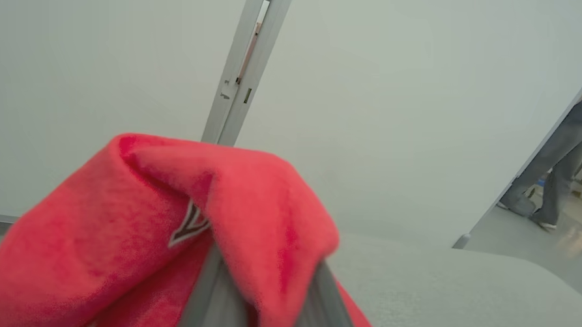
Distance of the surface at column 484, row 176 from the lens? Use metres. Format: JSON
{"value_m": 1.083}

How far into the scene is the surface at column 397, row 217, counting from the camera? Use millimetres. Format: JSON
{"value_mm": 1055}

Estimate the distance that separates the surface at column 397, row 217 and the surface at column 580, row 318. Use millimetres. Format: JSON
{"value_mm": 474}

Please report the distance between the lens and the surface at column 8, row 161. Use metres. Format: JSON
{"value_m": 0.577}

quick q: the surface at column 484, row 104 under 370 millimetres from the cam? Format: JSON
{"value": false}

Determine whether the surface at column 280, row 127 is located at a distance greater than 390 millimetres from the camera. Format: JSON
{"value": true}

